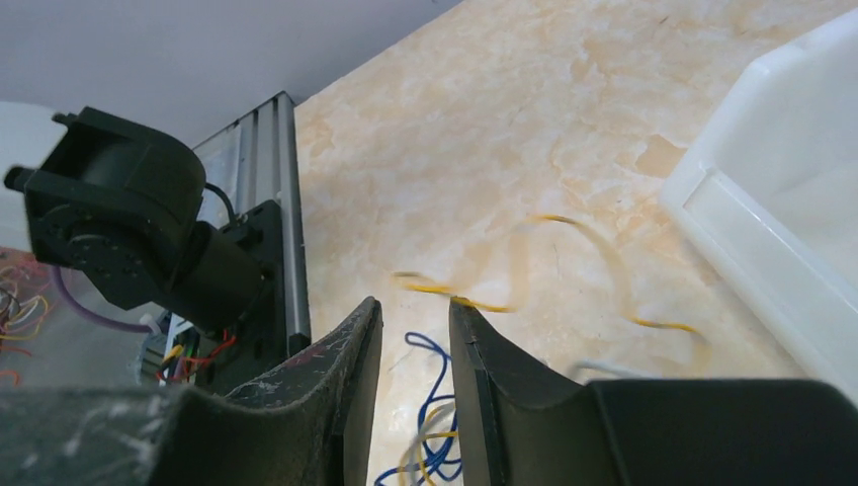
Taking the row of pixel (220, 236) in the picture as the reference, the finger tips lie below it.
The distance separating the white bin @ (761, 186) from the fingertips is 169 millimeters.
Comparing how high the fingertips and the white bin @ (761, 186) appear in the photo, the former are lower.
